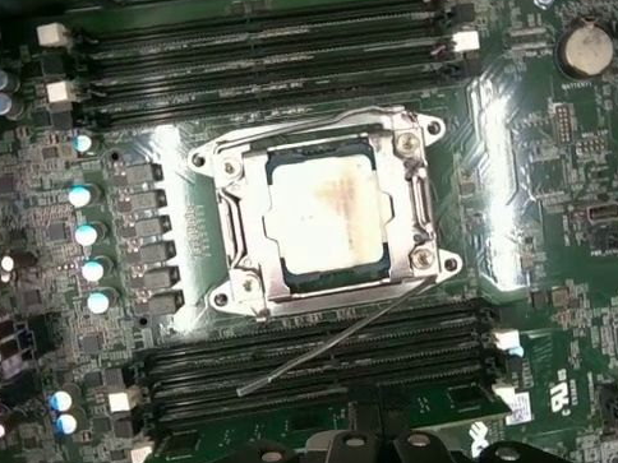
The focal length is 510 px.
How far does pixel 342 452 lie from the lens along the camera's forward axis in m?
0.109

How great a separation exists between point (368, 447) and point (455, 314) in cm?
10.6

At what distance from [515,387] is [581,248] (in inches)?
2.60

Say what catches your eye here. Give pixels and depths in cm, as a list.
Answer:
- motherboard [553, 154]: 20.3 cm
- retaining lever [330, 341]: 20.8 cm

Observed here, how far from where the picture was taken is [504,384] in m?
0.194

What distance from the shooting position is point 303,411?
20.9 cm

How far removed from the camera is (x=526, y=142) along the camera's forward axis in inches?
7.96

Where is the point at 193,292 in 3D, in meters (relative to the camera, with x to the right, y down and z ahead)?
(-0.046, 0.025, 0.209)

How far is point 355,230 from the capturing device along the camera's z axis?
198 mm

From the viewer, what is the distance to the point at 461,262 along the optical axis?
0.206 m

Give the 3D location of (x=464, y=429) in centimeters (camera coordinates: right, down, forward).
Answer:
(6.6, 8.4, 21.2)

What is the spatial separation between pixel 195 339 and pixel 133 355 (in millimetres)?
26

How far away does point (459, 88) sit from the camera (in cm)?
20.0

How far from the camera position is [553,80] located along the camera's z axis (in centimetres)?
19.9

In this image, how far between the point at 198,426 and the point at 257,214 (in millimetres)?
89
